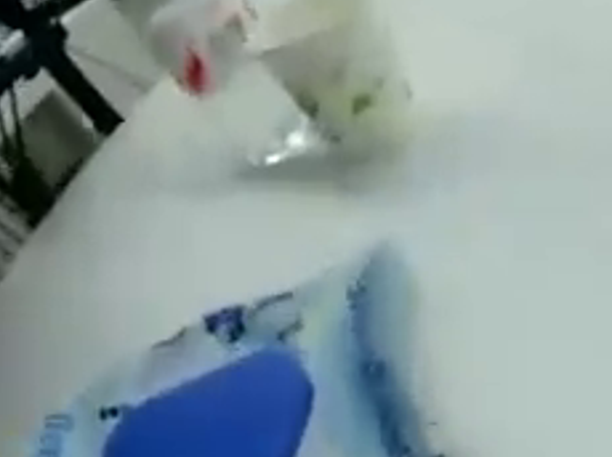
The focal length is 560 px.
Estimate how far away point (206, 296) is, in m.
0.290
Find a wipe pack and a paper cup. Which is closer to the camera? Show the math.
Wipe pack: pixel (280, 405), depth ≈ 20.7 cm
Paper cup: pixel (323, 41), depth ≈ 24.3 cm
Depths: 20.7 < 24.3
Closer: wipe pack
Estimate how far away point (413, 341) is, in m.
0.214
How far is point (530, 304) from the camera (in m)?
0.200
